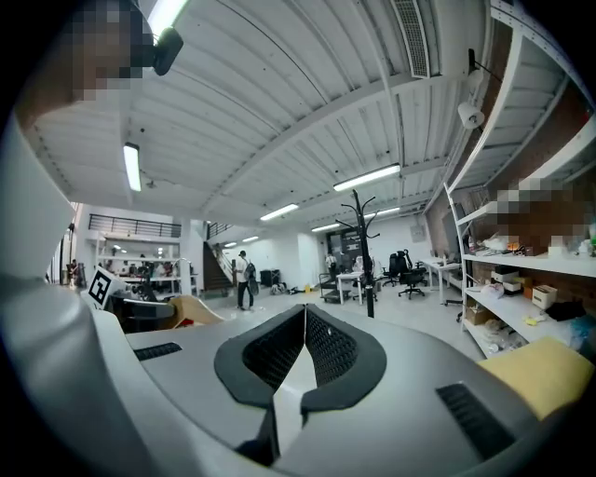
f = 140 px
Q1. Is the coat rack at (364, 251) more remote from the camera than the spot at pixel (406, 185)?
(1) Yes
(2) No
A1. (2) No

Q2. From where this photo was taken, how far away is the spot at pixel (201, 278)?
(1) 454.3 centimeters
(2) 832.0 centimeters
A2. (1) 454.3 centimeters

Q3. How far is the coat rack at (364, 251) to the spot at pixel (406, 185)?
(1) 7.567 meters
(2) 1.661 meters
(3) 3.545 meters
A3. (3) 3.545 meters

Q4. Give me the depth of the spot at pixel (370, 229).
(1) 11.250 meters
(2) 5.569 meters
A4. (2) 5.569 meters

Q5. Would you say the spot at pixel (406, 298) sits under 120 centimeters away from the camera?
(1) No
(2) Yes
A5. (1) No

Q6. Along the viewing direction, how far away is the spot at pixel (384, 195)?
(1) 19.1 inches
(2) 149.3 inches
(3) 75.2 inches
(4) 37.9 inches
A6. (2) 149.3 inches

